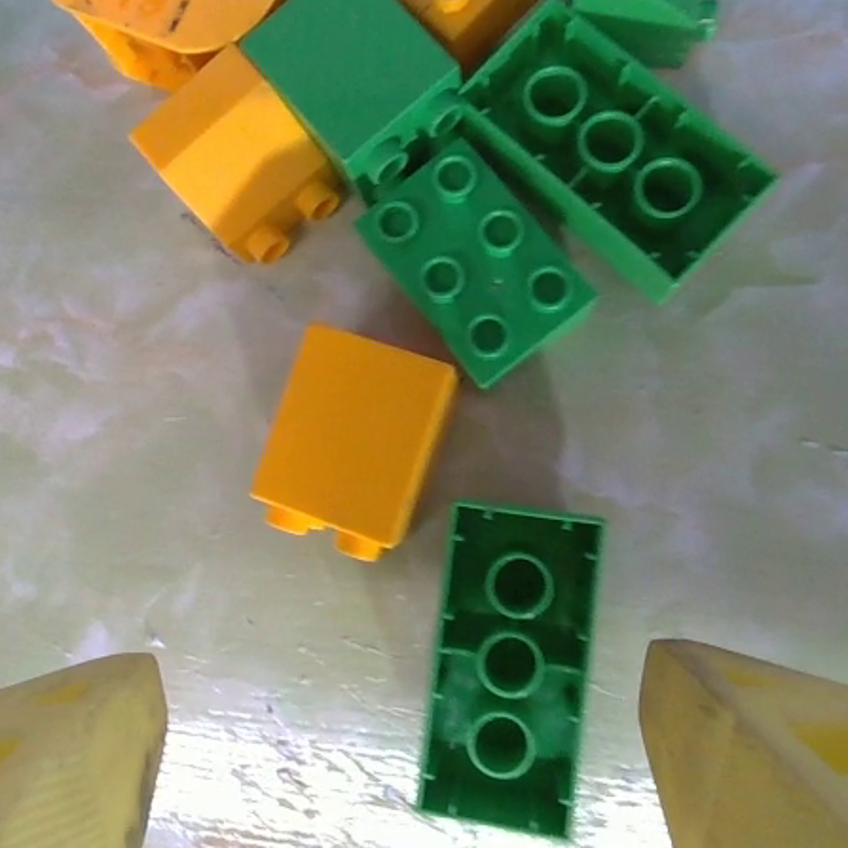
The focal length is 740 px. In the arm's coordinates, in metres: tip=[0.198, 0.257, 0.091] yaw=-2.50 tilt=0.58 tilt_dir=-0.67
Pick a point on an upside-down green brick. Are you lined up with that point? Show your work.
Upside-down green brick: pixel (515, 666)
Spot straight below the gripper: (450, 605)
Gap right in the picture ≈ 0.013 m
Gap up in the picture ≈ -0.012 m
Picture right, in the arm's axes = (cos(yaw), sin(yaw)) = (cos(-2.50), sin(-2.50)) = (-0.801, -0.598)
Picture up, in the arm's axes = (-sin(yaw), cos(yaw)) = (0.598, -0.801)
Move = gap right * picture right + gap up * picture up = 0.013 * (-0.801, -0.598) + (-0.012) * (0.598, -0.801) = (-0.018, 0.002) m
Target = tip + move = (0.198, 0.257) + (-0.018, 0.002) = (0.180, 0.259) m
Length of the move = sqrt((-0.018)^2 + 0.002^2) = 0.018 m
Lined up (within 0.02 m)? 0.018 < 0.02, so yes
